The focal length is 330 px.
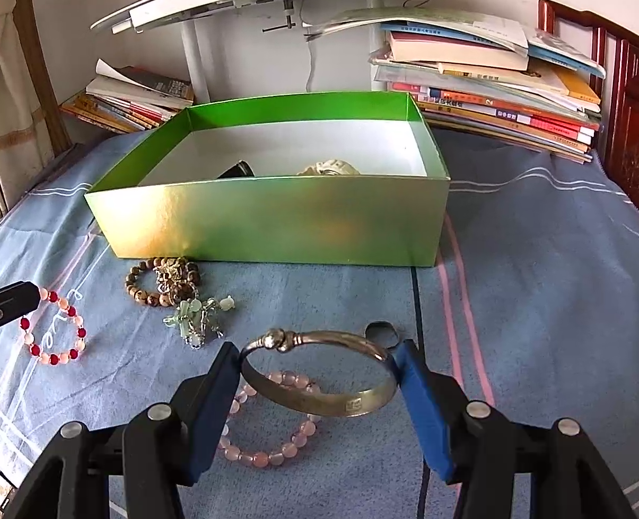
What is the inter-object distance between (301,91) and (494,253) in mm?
538

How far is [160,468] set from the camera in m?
0.053

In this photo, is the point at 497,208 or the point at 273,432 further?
the point at 497,208

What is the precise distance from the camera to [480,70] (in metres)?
0.305

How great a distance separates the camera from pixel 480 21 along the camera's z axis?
27.3 centimetres

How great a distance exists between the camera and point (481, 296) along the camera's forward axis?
20.4 cm

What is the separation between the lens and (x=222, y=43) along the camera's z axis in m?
0.546

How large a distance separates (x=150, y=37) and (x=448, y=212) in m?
0.720

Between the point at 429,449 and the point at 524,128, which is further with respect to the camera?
the point at 524,128

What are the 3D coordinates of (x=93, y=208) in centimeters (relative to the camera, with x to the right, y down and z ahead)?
(-18.8, -4.3, 22.3)

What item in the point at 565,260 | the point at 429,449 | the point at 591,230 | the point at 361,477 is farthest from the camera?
the point at 591,230

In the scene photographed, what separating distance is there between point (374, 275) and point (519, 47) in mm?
279

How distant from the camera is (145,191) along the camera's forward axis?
206 millimetres

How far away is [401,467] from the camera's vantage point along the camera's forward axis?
0.132 m

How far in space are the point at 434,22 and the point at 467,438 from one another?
0.357 m

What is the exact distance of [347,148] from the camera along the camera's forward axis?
14.45 inches

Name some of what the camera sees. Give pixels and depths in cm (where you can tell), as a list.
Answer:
- green box [272, 221]: 21.3 cm
- silver bangle [326, 400]
- dark ring [380, 330]
- pink bead bracelet [272, 450]

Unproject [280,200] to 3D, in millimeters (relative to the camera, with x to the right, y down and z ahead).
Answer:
(-24, -37, 201)
